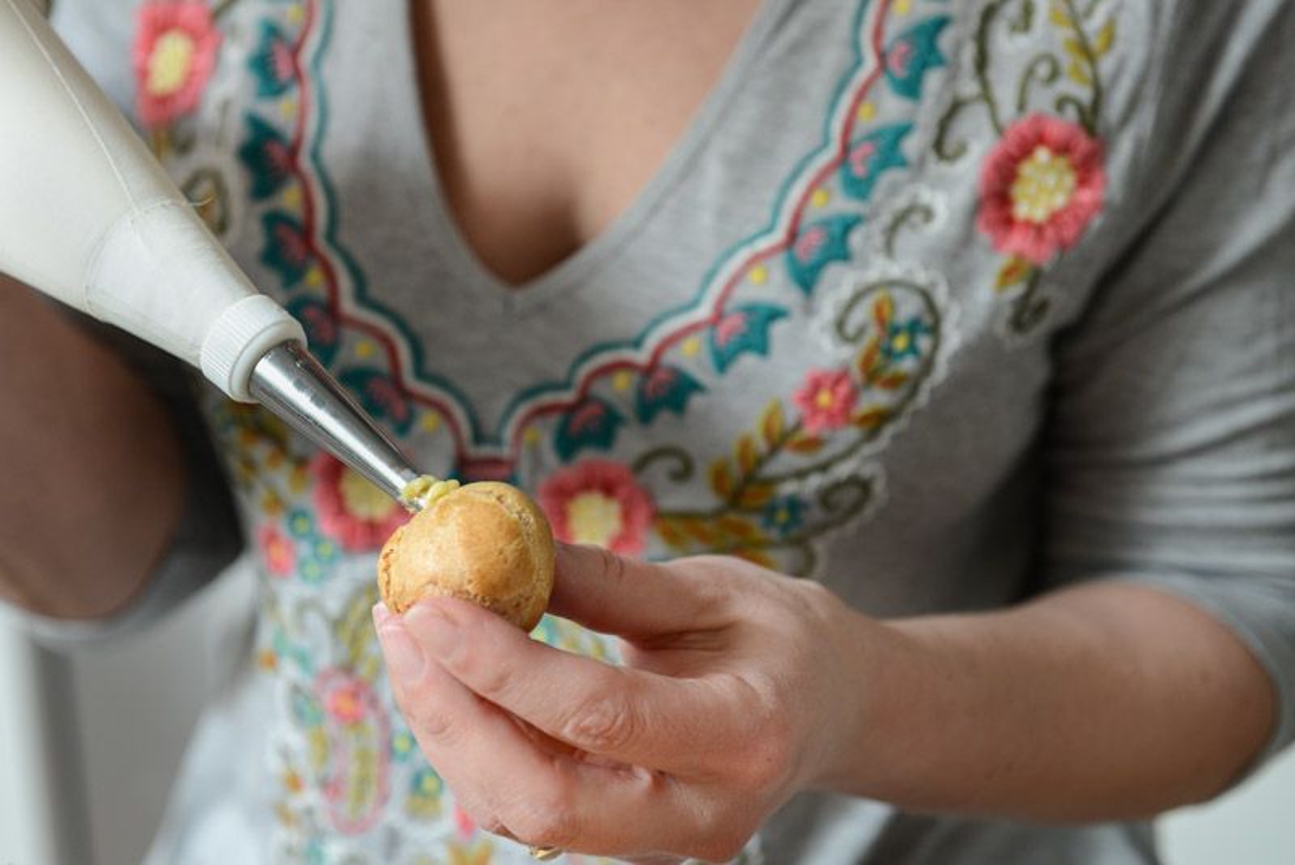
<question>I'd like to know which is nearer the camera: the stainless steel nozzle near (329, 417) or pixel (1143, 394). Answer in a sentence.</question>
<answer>The stainless steel nozzle near (329, 417) is nearer.</answer>
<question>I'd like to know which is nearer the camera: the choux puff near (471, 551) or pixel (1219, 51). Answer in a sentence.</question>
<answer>The choux puff near (471, 551) is nearer.</answer>
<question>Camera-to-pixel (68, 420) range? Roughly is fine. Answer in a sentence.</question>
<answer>It's 74 cm away.</answer>
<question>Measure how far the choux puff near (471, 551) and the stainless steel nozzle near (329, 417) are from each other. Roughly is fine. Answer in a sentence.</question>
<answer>The distance is about 4 cm.</answer>
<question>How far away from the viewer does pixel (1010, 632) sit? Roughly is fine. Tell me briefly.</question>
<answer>Somewhere near 69 cm.</answer>
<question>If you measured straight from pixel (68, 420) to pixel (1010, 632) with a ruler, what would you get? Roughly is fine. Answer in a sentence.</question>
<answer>That's roughly 31 cm.</answer>
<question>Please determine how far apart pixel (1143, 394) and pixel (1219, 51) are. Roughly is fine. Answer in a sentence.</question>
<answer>The distance is about 12 cm.</answer>
